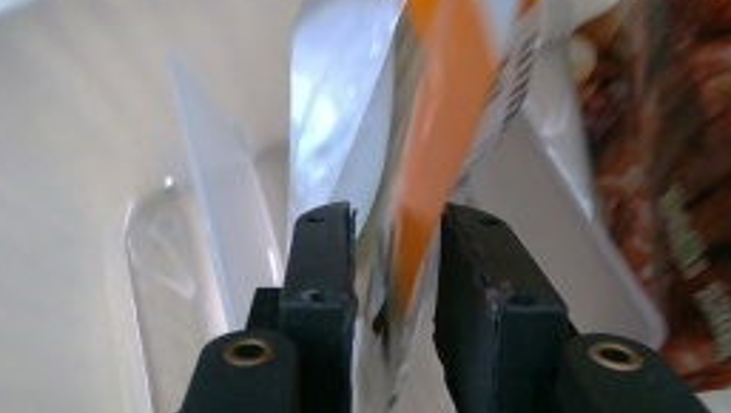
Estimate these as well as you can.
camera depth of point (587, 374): 6.6 cm
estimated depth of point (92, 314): 19.8 cm
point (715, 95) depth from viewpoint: 14.3 cm
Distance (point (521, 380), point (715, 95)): 10.2 cm
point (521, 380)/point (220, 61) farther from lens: point (220, 61)
